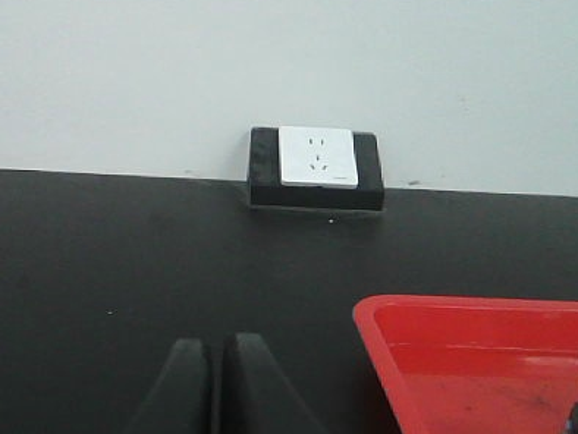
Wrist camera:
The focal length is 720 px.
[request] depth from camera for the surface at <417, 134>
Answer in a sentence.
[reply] From the viewpoint of this photo, the surface at <417, 134> is 88.6 centimetres away.
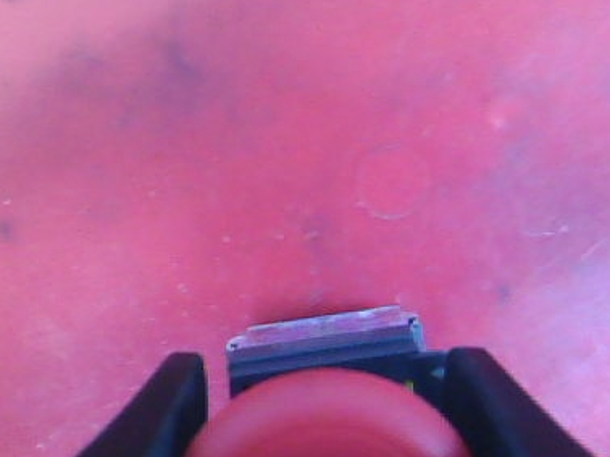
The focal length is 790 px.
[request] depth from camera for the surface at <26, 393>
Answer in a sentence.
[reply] From the viewpoint of this photo, the surface at <26, 393> is 18.6 centimetres away.
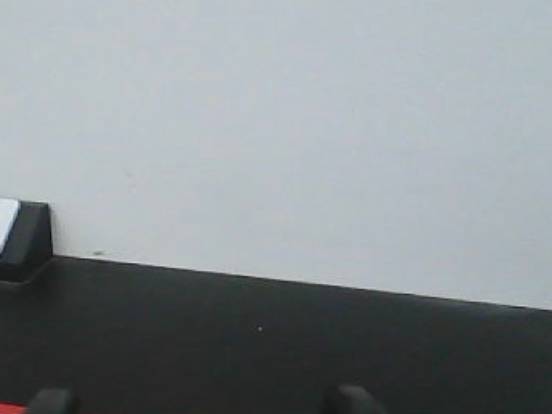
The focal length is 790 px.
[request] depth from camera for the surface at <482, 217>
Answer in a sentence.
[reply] From the viewpoint of this photo, the surface at <482, 217> is 88.4 centimetres away.
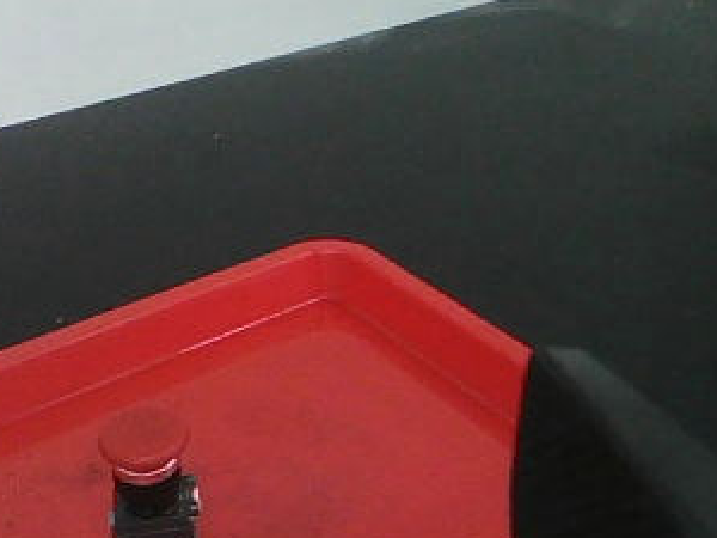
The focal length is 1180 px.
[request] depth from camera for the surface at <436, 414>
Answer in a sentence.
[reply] From the viewpoint of this photo, the surface at <436, 414> is 64.6 centimetres away.
